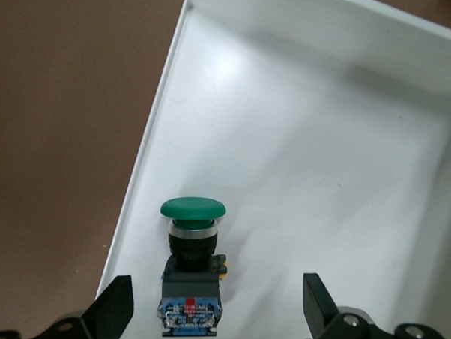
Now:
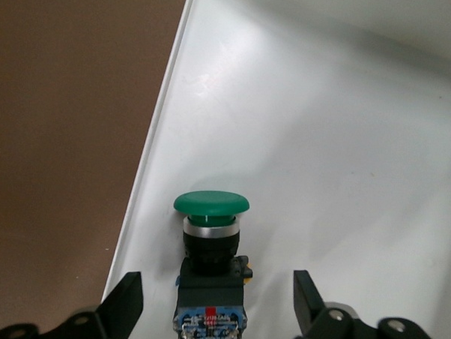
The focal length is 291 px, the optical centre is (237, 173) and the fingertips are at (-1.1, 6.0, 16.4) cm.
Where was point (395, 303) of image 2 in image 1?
[360, 300]
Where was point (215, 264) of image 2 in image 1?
[194, 261]
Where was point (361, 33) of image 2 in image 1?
[346, 65]
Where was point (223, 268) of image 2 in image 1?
[202, 264]
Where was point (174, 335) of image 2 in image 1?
[159, 321]
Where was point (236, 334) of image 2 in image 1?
[212, 321]
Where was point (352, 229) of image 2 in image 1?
[321, 233]
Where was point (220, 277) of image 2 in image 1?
[199, 273]
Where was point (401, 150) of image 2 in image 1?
[367, 164]
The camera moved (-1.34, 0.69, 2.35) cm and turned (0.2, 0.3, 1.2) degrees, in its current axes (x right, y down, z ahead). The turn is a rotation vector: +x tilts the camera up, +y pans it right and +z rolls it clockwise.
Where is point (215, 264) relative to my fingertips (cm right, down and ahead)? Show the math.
Same point in image 1: (194, 261)
Lens distortion: small
With the camera's turn undone = (194, 261) rotated by (-0.2, -0.3, -1.2) degrees = (194, 263)
Parallax in x = 194 − 215 = -21 px
Pixels from centre = 194 − 237 = -43 px
Depth = (focal length × move right − pixels from centre × move ahead) / parallax = (291 × (-1.34) − (-43) × 2.35) / (-21) = (-389.94 − (-101.05)) / (-21) = -288.89 / (-21) = 13.8 cm
Right of the camera = (x − centre x) × depth / focal length = (215 − 237) × 13.8 / 291 = -1.0 cm
Down from the camera = (y − centre y) × depth / focal length = (264 − 173) × 13.8 / 291 = 4.3 cm
Offset = (right, down, depth) − fingertips = (-1.0, 4.3, 13.8) − (-1.1, 6.0, 16.4) = (0.1, -1.7, -2.6) cm
Between the fingers? no
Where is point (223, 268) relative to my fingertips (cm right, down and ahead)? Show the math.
Same point in image 1: (202, 264)
Lens distortion: small
With the camera's turn undone = (202, 264) rotated by (-0.2, -0.3, -1.2) degrees = (202, 266)
Parallax in x = 202 − 223 = -21 px
Pixels from centre = 202 − 237 = -35 px
Depth = (focal length × move right − pixels from centre × move ahead) / parallax = (291 × (-1.34) − (-35) × 2.35) / (-21) = (-389.94 − (-82.25)) / (-21) = -307.69 / (-21) = 14.7 cm
Right of the camera = (x − centre x) × depth / focal length = (223 − 237) × 14.7 / 291 = -0.7 cm
Down from the camera = (y − centre y) × depth / focal length = (268 − 173) × 14.7 / 291 = 4.8 cm
Offset = (right, down, depth) − fingertips = (-0.7, 4.8, 14.7) − (-1.1, 6.0, 16.4) = (0.4, -1.2, -1.7) cm
Between the fingers? maybe
